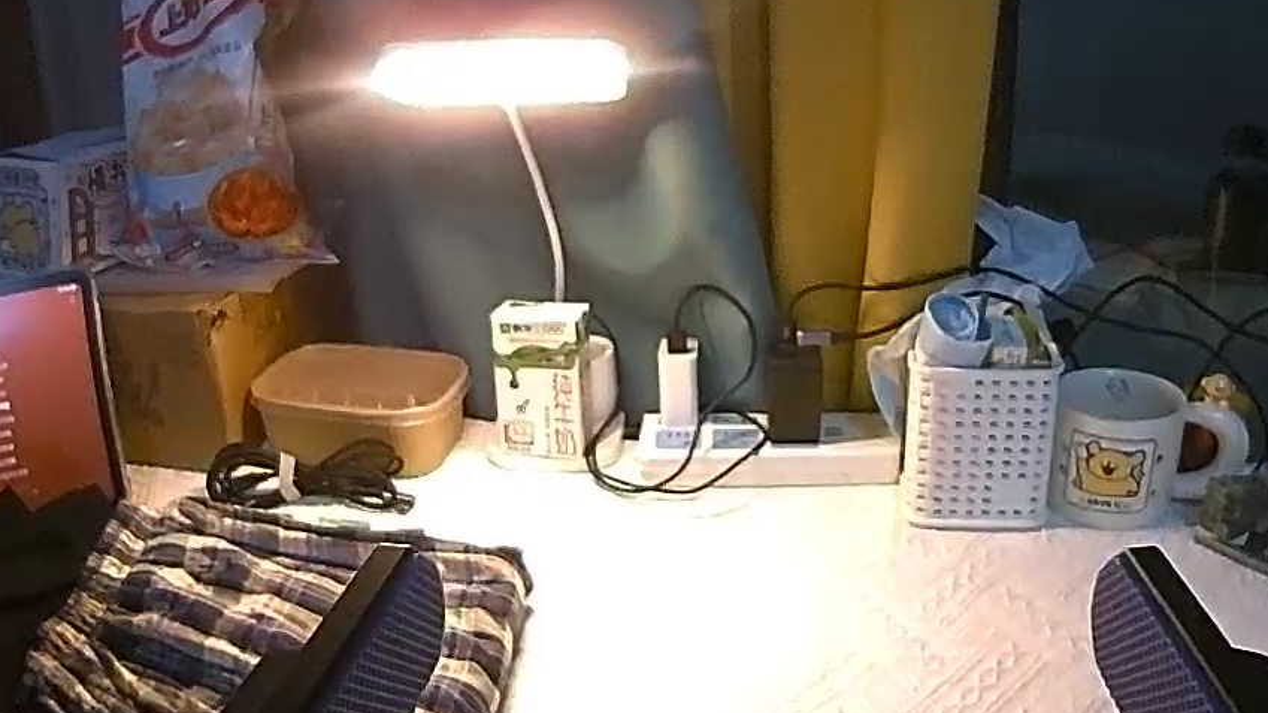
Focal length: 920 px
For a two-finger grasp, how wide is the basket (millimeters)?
It measures about 97 mm.
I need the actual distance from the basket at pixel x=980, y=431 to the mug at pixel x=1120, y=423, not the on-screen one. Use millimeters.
They're about 93 mm apart.
